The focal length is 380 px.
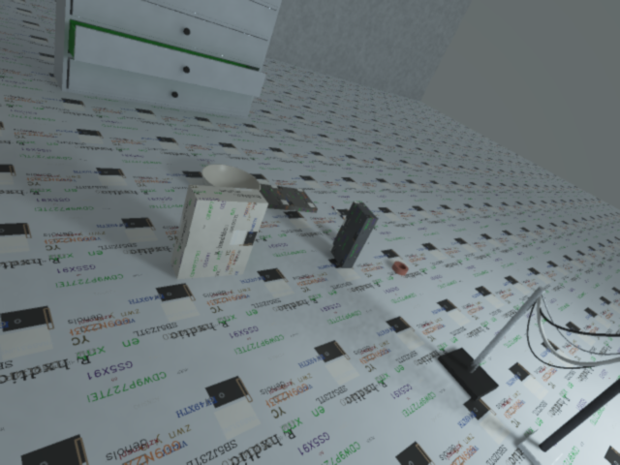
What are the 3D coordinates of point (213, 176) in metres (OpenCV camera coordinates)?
(-0.318, -0.184, 1.258)

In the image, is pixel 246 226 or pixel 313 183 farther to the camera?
pixel 313 183

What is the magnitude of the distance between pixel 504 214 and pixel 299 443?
205.4cm

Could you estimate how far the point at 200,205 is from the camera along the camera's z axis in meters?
0.754

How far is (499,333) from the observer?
865 mm

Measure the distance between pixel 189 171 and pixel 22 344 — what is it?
77.1 centimetres

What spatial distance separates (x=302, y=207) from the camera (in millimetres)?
1327

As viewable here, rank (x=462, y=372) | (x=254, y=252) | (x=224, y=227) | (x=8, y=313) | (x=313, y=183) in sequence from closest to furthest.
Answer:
1. (x=8, y=313)
2. (x=224, y=227)
3. (x=462, y=372)
4. (x=254, y=252)
5. (x=313, y=183)

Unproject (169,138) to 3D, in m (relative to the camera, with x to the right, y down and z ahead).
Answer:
(-0.530, -0.355, 1.434)

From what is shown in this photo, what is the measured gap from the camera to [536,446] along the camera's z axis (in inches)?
31.71

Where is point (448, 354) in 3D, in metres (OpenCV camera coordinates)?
(0.345, 0.304, 0.953)

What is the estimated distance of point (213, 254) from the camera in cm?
85.1

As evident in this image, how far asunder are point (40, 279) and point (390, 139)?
8.255ft

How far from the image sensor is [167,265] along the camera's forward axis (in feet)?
2.847

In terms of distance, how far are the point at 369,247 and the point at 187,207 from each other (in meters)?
0.693

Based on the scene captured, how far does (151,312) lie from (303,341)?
318mm

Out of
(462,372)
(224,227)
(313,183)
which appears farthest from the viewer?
(313,183)

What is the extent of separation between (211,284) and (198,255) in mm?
82

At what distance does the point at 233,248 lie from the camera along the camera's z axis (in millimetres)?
871

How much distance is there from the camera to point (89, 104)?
1424 millimetres

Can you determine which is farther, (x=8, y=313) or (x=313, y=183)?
(x=313, y=183)

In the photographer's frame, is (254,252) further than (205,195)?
Yes

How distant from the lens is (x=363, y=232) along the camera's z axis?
107.1 cm
